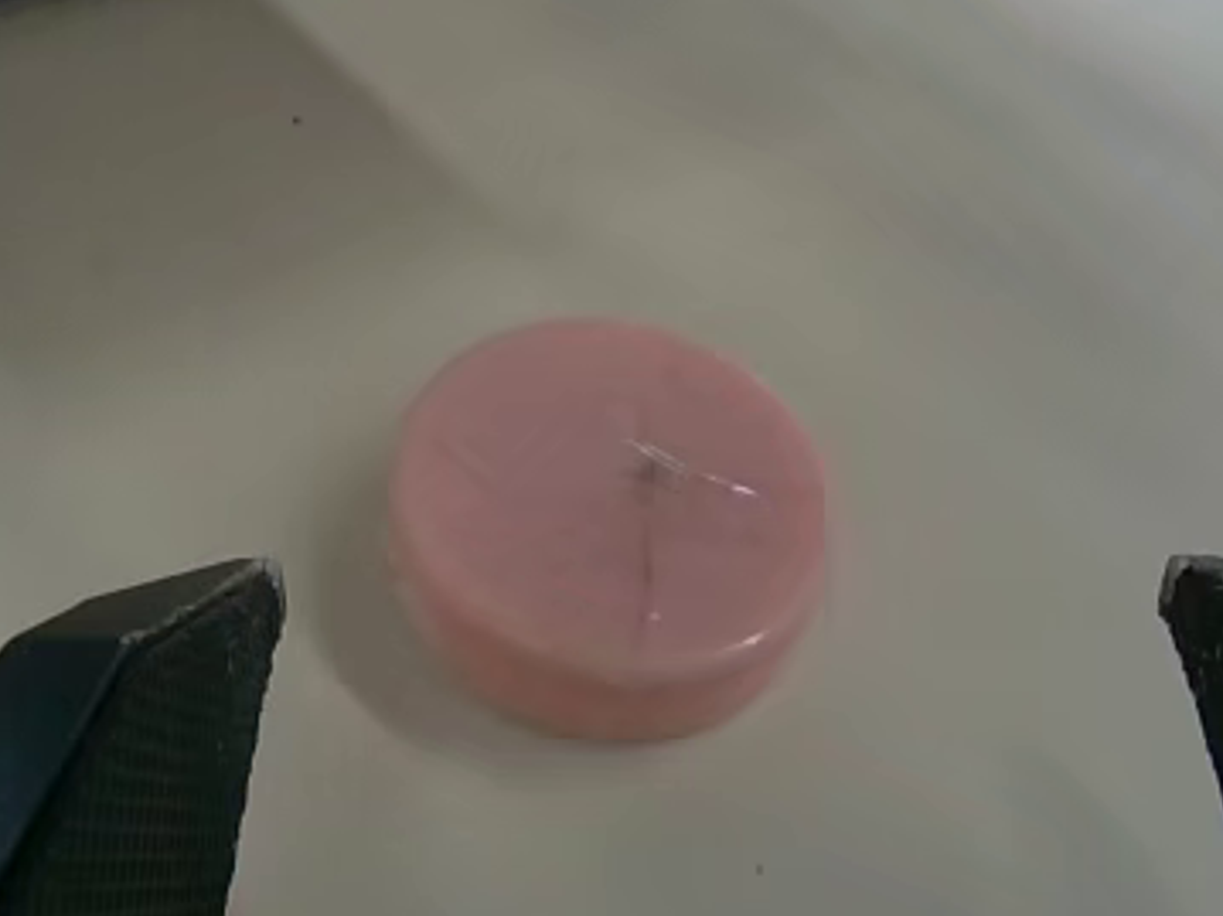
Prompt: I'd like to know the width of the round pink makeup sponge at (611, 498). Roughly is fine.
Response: ~5 cm

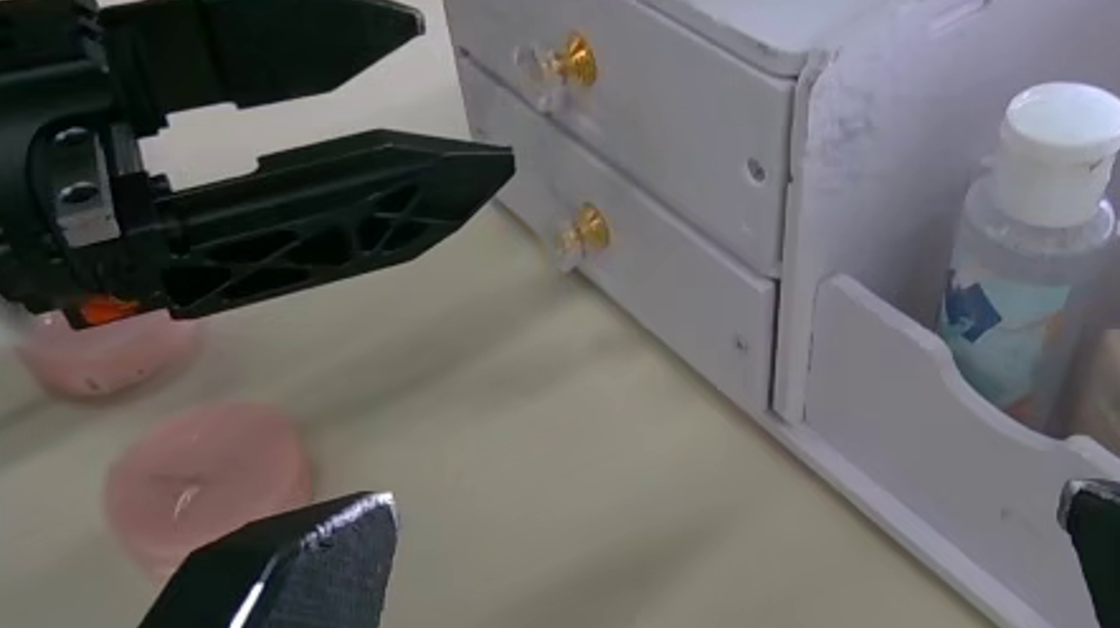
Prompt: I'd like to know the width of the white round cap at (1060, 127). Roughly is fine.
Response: ~2 cm

